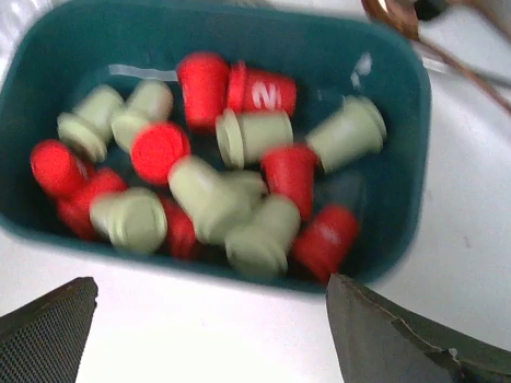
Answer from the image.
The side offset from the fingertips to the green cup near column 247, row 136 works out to 28 millimeters right.
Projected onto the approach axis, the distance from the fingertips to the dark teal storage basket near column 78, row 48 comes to 203 millimeters.
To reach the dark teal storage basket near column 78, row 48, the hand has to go left.
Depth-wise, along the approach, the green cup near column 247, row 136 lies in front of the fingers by 137 millimeters.
